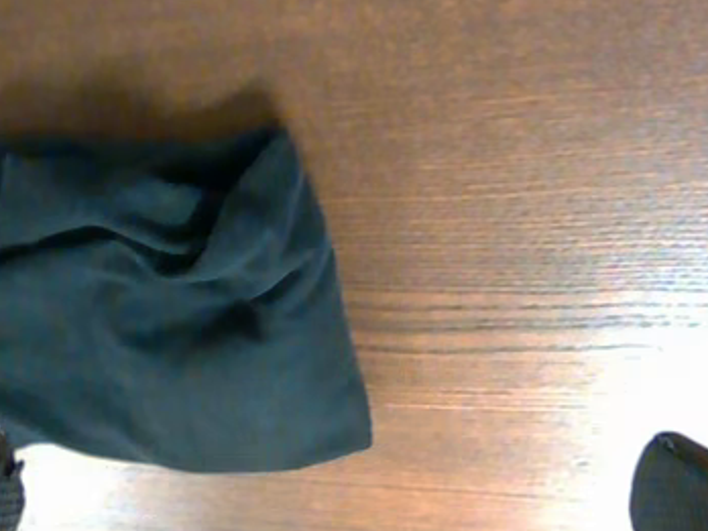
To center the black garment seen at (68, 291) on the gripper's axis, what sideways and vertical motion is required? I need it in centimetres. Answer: left: 11.8 and down: 8.1
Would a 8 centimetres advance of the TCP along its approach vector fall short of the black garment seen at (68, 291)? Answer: Yes
